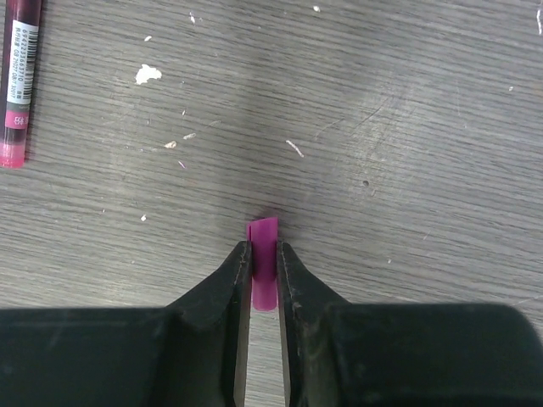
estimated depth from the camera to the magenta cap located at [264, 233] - 142 mm
